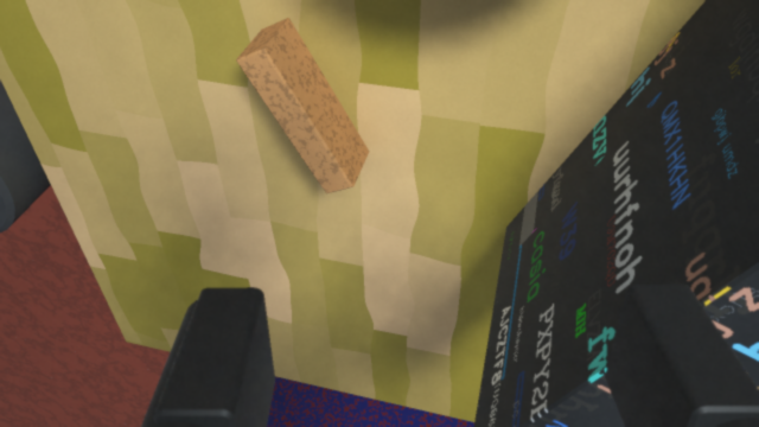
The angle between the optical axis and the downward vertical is 45°.
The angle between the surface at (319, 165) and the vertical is 90°.
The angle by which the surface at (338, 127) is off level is 90°.
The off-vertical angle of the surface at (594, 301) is 0°.
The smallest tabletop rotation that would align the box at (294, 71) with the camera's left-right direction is 62°.
